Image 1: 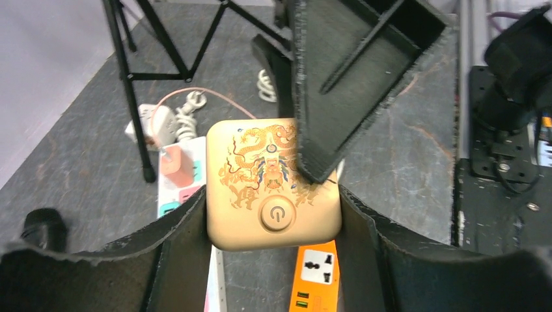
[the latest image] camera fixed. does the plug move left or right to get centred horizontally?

right

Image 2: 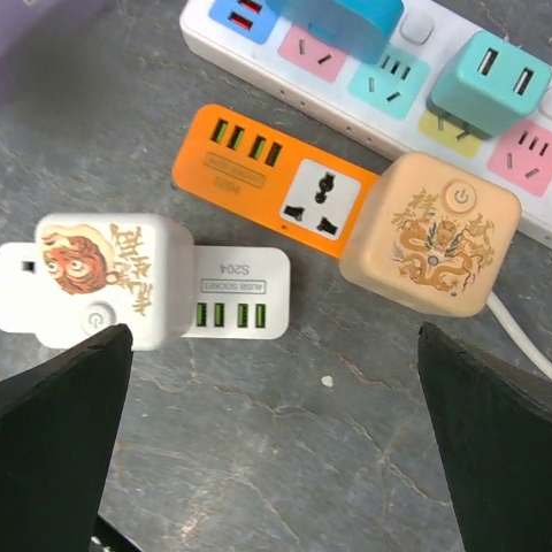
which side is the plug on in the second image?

right

